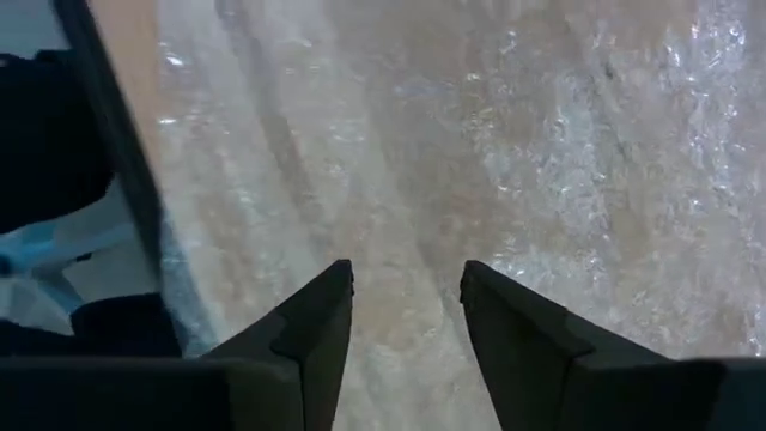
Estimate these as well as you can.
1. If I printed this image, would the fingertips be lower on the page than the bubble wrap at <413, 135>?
Yes.
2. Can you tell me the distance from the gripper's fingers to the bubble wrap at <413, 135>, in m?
0.07 m.
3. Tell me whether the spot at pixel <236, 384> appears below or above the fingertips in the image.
Below.
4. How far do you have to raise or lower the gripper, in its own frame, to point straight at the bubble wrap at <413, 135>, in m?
Up by 0.03 m.
